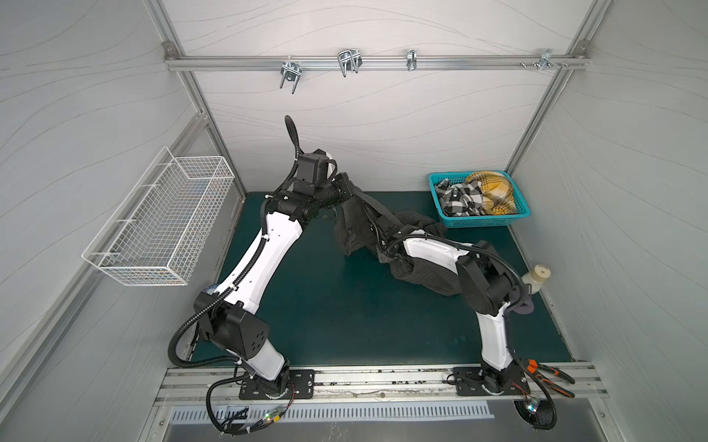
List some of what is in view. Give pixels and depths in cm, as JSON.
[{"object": "black white plaid shirt", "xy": [458, 199], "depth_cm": 108.0}, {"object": "teal plastic basket", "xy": [448, 221], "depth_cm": 106.0}]
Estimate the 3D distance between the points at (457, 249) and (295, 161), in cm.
39.7
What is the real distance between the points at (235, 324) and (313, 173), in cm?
30.8
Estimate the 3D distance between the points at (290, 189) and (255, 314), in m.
0.262
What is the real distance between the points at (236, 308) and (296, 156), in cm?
31.3
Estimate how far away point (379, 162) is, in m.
1.190
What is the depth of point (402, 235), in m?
0.724
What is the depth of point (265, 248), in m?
0.479
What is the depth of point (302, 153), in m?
0.680
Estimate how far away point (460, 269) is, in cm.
53.7
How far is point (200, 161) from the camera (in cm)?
78.2
